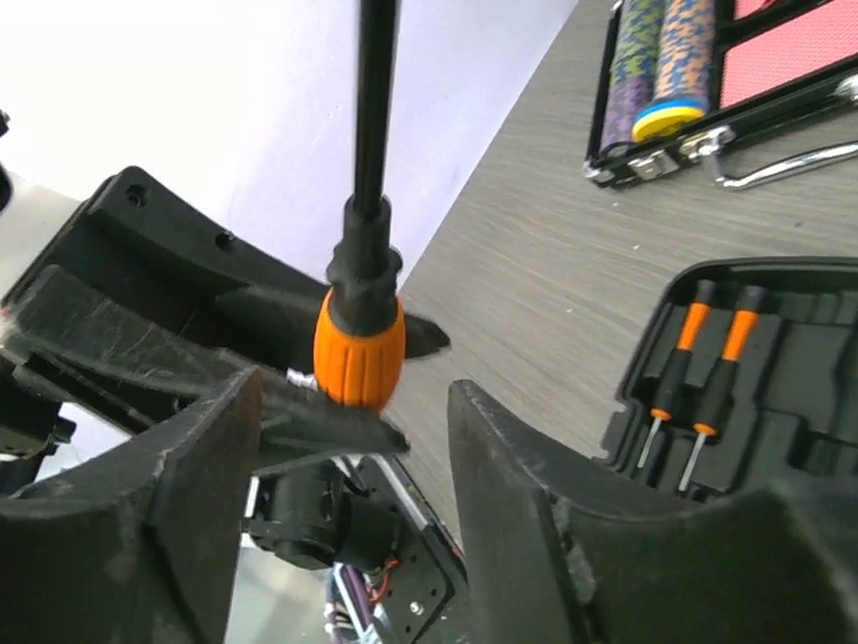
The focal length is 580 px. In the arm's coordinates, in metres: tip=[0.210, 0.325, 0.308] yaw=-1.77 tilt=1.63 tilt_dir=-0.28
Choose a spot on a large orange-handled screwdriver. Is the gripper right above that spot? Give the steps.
Large orange-handled screwdriver: at (358, 336)
Spot straight below the gripper: (841, 625)
Error right in the picture: about 0.011 m, after correcting for the viewing angle (in raw pixels, the point is left of the landing spot)
Error up in the picture: about 0.007 m
Picture right, in the arm's axes = (cos(yaw), sin(yaw)) = (cos(-1.77), sin(-1.77)) = (-0.198, -0.980)
Picture up, in the arm's axes = (-sin(yaw), cos(yaw)) = (0.980, -0.198)
Move = error right * picture right + error up * picture up = 0.011 * (-0.198, -0.980) + 0.007 * (0.980, -0.198) = (0.005, -0.012) m
Target = tip + move = (0.210, 0.325) + (0.005, -0.012) = (0.215, 0.313) m
Distance to move = sqrt(0.005^2 + (-0.012)^2) = 0.013 m
Lined up (within 0.02 m)? 0.013 < 0.02, so yes
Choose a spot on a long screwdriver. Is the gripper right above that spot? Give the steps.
Long screwdriver: at (675, 372)
Spot straight below the gripper: (841, 625)
Error right in the picture: about -0.006 m
Error up in the picture: about 0.144 m
Picture right, in the arm's axes = (cos(yaw), sin(yaw)) = (cos(-1.77), sin(-1.77)) = (-0.198, -0.980)
Picture up, in the arm's axes = (-sin(yaw), cos(yaw)) = (0.980, -0.198)
Move = error right * picture right + error up * picture up = -0.006 * (-0.198, -0.980) + 0.144 * (0.980, -0.198) = (0.142, -0.023) m
Target = tip + move = (0.210, 0.325) + (0.142, -0.023) = (0.352, 0.302) m
Distance to move = sqrt(0.142^2 + (-0.023)^2) = 0.144 m
Lined up (within 0.02 m)? 0.144 >= 0.02, so no
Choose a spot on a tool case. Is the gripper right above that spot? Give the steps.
Tool case: at (823, 416)
Spot straight below the gripper: (841, 625)
Error right in the picture: about 0.047 m, after correcting for the viewing angle (in raw pixels, the point is left of the landing spot)
Error up in the picture: about 0.084 m
Picture right, in the arm's axes = (cos(yaw), sin(yaw)) = (cos(-1.77), sin(-1.77)) = (-0.198, -0.980)
Picture up, in the arm's axes = (-sin(yaw), cos(yaw)) = (0.980, -0.198)
Move = error right * picture right + error up * picture up = 0.047 * (-0.198, -0.980) + 0.084 * (0.980, -0.198) = (0.073, -0.063) m
Target = tip + move = (0.210, 0.325) + (0.073, -0.063) = (0.283, 0.262) m
Distance to move = sqrt(0.073^2 + (-0.063)^2) = 0.096 m
Lined up (within 0.02 m)? 0.096 >= 0.02, so no
